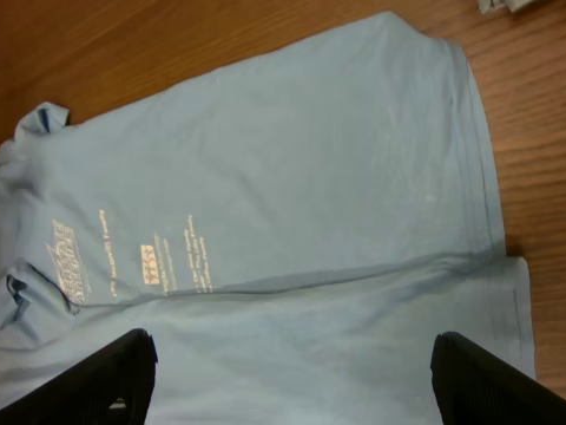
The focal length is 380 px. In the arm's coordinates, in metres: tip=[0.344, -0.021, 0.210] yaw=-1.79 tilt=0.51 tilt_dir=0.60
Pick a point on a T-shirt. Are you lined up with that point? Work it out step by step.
T-shirt: at (255, 217)
Going straight down, the gripper lands at: (401, 233)
Gap right in the picture ≈ -0.130 m
Gap up in the picture ≈ 0.006 m
Picture right, in the arm's axes = (cos(yaw), sin(yaw)) = (cos(-1.79), sin(-1.79)) = (-0.217, -0.976)
Picture up, in the arm's axes = (-sin(yaw), cos(yaw)) = (0.976, -0.217)
Move = gap right * picture right + gap up * picture up = -0.130 * (-0.217, -0.976) + 0.006 * (0.976, -0.217) = (0.034, 0.126) m
New position = tip + move = (0.344, -0.021) + (0.034, 0.126) = (0.378, 0.105) m
Distance to move = sqrt(0.034^2 + 0.126^2) = 0.131 m
Lined up (within 0.02 m)? 0.131 >= 0.02, so no
